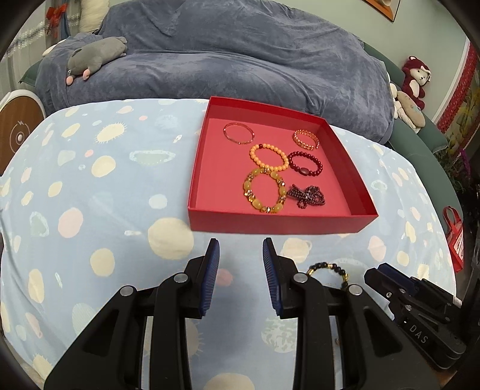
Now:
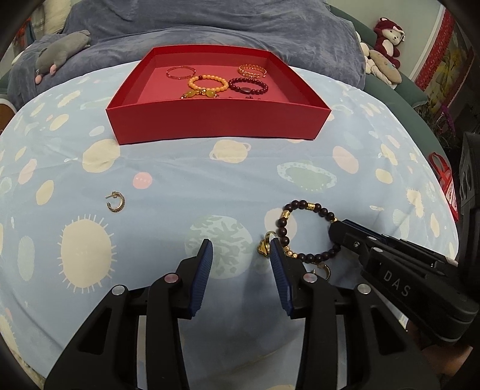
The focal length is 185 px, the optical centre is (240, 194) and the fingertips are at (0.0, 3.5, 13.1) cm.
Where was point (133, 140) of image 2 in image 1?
[206, 229]
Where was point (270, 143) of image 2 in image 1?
[325, 239]
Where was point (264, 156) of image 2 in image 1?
[320, 254]
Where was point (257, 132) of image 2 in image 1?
[318, 232]
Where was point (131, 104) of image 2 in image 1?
[210, 210]
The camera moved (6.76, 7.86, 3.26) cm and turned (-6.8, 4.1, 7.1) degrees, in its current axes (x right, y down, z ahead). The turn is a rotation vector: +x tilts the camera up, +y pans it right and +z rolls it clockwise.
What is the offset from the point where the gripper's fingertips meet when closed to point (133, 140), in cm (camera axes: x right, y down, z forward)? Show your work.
Same point in image 1: (206, 229)
Lens distortion: too large to triangulate
Estimated depth: about 16.6 cm
Right of the camera: about -11.3 cm
Down from the camera: about -5.7 cm
Offset = (right, down, depth) - fingertips = (-11.3, -5.7, 16.6) - (0.0, 3.5, 13.1) = (-11.3, -9.2, 3.5) cm
Between the fingers? no
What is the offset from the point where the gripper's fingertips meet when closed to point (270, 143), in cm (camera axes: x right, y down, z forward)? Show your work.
Same point in image 1: (325, 239)
Lens distortion: too large to triangulate
Estimated depth: about 20.2 cm
Right of the camera: about 3.4 cm
Down from the camera: about -5.9 cm
Offset = (right, down, depth) - fingertips = (3.4, -5.9, 20.2) - (0.0, 3.5, 13.1) = (3.4, -9.4, 7.1) cm
Between the fingers? no
